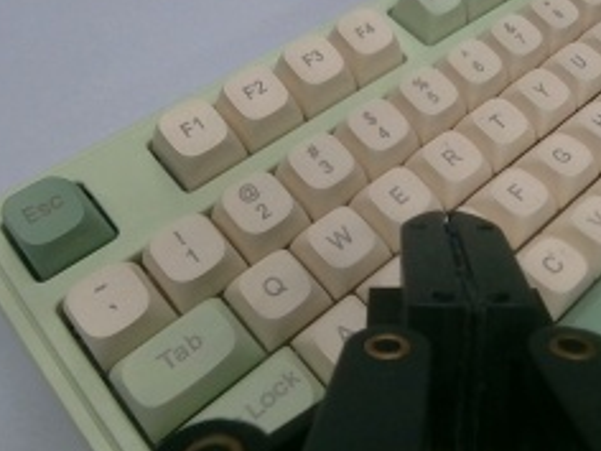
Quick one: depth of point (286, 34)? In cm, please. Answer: 21.8 cm.
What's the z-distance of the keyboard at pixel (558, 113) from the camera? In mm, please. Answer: 148 mm.
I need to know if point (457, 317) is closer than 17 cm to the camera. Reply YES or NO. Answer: YES.
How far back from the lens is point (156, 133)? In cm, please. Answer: 14.4 cm.
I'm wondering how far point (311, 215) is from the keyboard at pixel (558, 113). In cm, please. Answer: 7.7 cm.
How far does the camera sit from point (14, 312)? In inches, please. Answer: 5.2 in.
